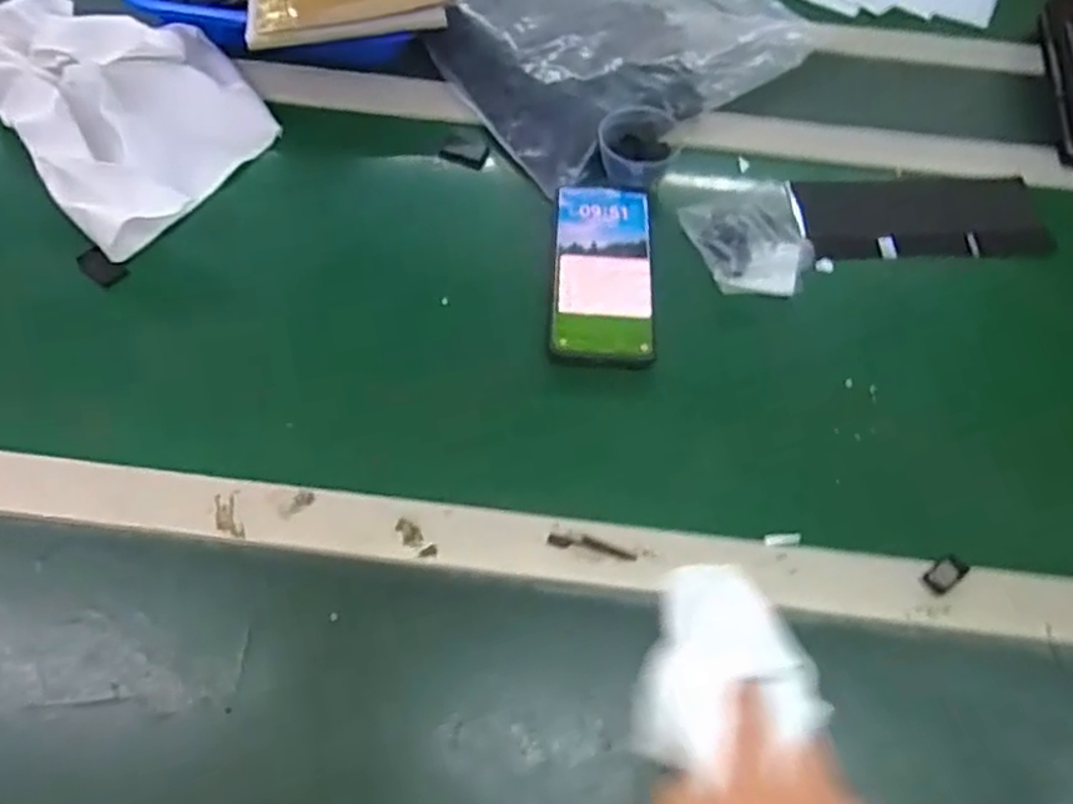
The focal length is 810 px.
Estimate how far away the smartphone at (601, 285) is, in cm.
58.8
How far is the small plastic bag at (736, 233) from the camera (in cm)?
61.5
